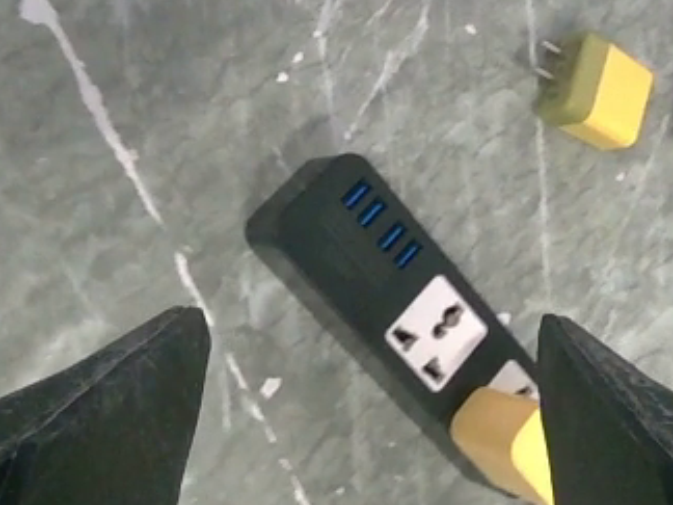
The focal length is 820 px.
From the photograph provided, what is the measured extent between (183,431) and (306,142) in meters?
0.204

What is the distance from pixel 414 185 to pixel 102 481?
0.258 meters

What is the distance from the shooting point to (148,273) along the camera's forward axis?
0.995 feet

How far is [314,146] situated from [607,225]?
0.157m

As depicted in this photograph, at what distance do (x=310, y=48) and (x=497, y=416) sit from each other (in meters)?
0.161

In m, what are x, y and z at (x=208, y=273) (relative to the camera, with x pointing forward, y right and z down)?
(0.312, -0.048, 0.008)

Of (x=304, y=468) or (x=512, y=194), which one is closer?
(x=304, y=468)

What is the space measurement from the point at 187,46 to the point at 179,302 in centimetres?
9.5

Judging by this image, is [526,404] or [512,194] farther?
[512,194]

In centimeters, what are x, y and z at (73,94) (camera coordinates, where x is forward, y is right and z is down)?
(29.2, -9.2, -5.6)

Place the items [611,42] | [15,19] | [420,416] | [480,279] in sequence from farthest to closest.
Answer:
[611,42]
[480,279]
[420,416]
[15,19]

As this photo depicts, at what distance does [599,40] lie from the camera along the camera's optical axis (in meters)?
0.353

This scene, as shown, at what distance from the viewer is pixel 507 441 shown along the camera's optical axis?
0.939ft

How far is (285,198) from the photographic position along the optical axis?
30.1cm

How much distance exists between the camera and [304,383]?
0.328m

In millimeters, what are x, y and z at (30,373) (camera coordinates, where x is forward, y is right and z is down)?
(287, -104, 41)

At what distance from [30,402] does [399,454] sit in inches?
10.30

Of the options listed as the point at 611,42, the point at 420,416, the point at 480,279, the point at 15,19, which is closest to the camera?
the point at 15,19

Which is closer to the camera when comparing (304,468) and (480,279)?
(304,468)

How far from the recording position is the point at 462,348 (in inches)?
12.65

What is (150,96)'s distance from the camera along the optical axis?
303mm

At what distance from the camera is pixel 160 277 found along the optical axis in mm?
305

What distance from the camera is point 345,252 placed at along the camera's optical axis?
301 millimetres
